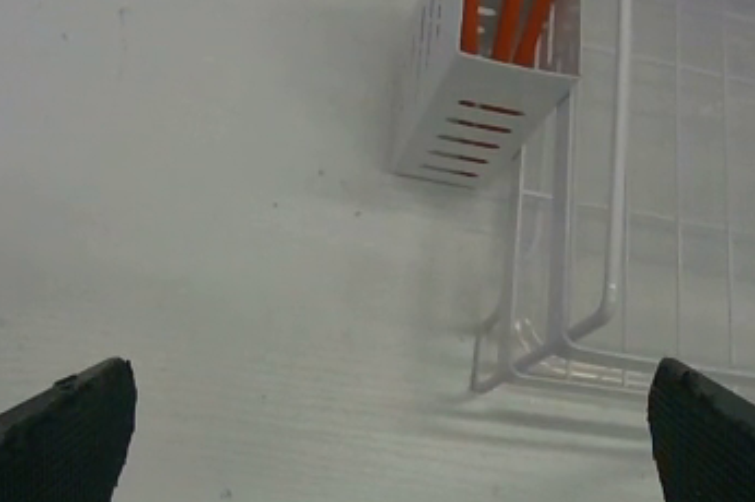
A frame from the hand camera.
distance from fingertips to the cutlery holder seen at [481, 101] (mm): 214
